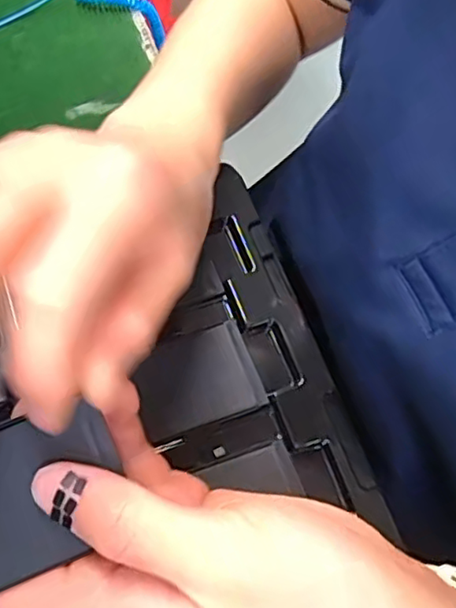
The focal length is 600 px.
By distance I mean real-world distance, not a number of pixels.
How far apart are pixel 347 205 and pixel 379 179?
0.02 metres

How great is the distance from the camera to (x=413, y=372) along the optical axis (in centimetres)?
24.8

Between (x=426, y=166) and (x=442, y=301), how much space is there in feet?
0.15

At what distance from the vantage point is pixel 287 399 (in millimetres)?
295

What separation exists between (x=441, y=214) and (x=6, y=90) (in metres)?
0.33

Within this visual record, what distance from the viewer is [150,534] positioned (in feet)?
0.53

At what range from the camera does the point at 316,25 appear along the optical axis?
1.276 feet

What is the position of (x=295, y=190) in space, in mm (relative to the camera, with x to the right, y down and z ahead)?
(33, -60, 324)

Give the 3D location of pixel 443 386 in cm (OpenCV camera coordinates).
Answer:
(7.5, 2.8, 23.5)

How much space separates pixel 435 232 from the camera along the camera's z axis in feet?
0.73

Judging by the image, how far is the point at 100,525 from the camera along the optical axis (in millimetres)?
162

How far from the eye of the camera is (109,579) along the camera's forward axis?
16.9 centimetres

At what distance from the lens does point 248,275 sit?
0.31m

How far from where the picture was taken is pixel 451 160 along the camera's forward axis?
0.22 metres

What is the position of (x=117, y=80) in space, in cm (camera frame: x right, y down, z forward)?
(-8.3, -16.7, 43.3)
